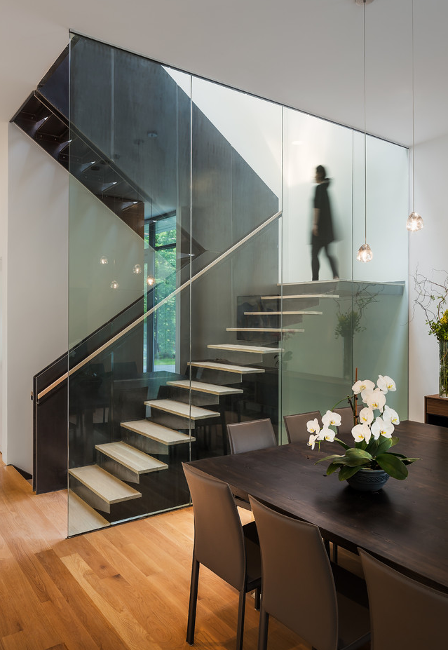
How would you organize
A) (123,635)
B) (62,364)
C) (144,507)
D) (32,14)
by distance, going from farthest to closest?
(62,364) → (144,507) → (32,14) → (123,635)

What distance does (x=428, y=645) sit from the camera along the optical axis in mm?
1214

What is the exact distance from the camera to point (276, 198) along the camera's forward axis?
437 centimetres

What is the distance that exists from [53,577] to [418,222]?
10.1 feet

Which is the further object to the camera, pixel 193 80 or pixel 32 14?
pixel 193 80

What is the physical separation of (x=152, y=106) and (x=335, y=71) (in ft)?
4.69

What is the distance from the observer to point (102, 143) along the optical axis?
3341 millimetres

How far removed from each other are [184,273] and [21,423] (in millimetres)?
2378

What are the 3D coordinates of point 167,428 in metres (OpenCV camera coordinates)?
(-0.44, 0.81, 3.72)

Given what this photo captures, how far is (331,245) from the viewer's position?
478 centimetres

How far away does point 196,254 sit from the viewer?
384cm

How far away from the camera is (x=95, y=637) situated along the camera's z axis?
2.22 meters

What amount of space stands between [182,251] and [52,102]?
5.53 feet

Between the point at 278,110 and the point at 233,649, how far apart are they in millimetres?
4088

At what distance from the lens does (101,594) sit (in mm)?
2566

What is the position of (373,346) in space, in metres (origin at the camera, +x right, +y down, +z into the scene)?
(1.63, 0.24, 5.23)

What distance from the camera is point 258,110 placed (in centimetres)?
424

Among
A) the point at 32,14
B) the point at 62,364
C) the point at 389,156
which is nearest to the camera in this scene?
the point at 32,14

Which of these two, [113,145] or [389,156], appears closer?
[113,145]

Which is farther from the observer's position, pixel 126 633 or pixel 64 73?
pixel 64 73

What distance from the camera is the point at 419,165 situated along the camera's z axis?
534 centimetres

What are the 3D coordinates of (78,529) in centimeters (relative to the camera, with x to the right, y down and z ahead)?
(-100, 140, 330)

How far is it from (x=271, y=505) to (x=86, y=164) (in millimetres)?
2506
